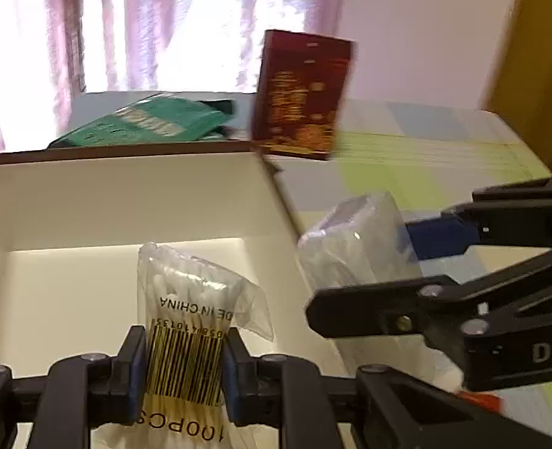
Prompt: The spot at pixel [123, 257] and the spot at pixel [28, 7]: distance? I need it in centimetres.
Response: 121.0

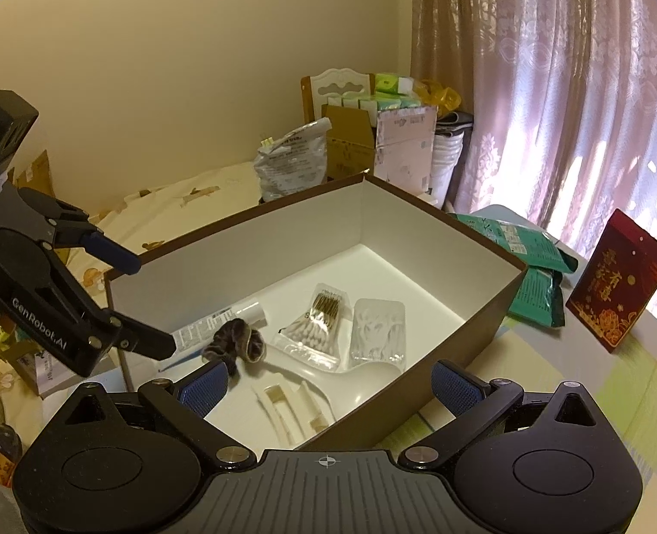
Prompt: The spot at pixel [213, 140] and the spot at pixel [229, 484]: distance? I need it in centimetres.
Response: 159.3

